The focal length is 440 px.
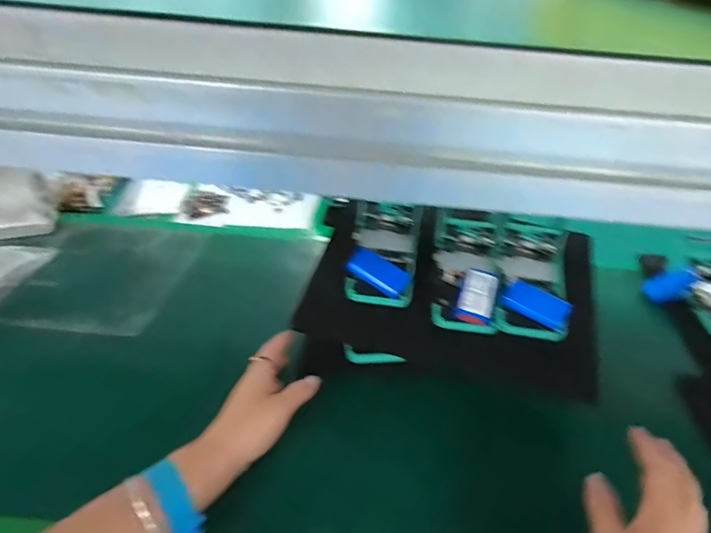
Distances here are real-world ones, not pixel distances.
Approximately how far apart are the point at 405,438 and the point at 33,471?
0.447 metres

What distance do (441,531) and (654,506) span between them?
7.91 inches

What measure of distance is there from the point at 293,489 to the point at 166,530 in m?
0.126

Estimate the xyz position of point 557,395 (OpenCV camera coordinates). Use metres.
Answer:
(0.218, 0.138, 0.456)

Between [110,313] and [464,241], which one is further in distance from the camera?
[110,313]

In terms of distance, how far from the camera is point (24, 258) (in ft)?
2.109

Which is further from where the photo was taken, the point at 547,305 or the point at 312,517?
the point at 547,305

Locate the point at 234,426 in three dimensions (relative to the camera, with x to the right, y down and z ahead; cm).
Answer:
(-10.3, 13.9, 38.7)

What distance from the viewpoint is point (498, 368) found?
48.0 centimetres

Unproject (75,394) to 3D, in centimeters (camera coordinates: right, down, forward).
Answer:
(-34.9, 16.1, 57.4)

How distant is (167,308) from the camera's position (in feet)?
2.082

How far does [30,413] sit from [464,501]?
1.666 ft

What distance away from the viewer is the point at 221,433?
0.383 m

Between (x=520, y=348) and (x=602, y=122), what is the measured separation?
38.1 cm

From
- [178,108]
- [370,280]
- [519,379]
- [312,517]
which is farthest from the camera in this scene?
[370,280]

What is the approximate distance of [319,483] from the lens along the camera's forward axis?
0.442 metres

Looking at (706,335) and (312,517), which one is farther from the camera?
(706,335)

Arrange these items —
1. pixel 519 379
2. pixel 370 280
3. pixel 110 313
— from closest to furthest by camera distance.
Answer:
pixel 519 379
pixel 370 280
pixel 110 313

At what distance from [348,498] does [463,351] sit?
19.5cm

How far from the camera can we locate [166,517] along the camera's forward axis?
0.343 m

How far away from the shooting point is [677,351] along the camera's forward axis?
0.541 meters

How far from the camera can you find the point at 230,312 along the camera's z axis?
681mm

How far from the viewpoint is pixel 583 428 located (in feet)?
1.430
